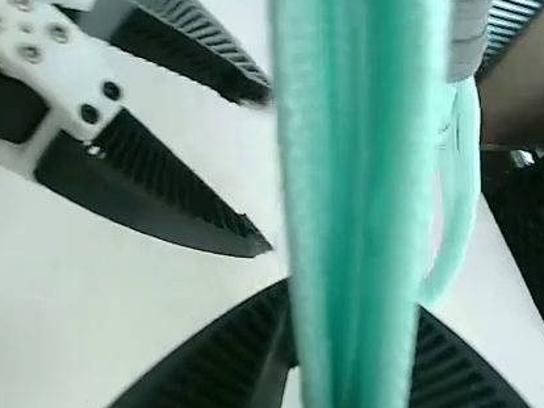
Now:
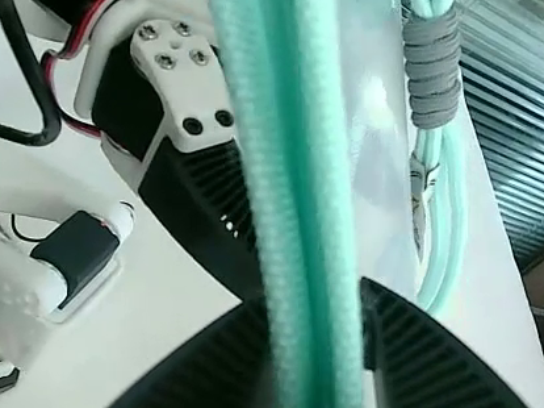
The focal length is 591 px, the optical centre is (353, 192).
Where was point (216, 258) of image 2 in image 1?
moved
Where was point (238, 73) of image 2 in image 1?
moved
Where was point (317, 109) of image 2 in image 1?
moved
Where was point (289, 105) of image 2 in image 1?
moved
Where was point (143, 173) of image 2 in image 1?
moved
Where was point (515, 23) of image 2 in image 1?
out of view
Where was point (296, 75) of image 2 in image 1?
moved
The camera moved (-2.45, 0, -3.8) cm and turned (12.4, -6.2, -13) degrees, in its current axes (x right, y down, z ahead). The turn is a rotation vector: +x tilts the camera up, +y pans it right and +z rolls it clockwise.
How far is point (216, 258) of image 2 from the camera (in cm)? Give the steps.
In image 1: it moved, so can't triangulate
Estimated depth ≈ 15.2 cm
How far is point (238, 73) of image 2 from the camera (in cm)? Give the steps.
In image 1: it moved, so can't triangulate
Estimated depth ≈ 9.0 cm
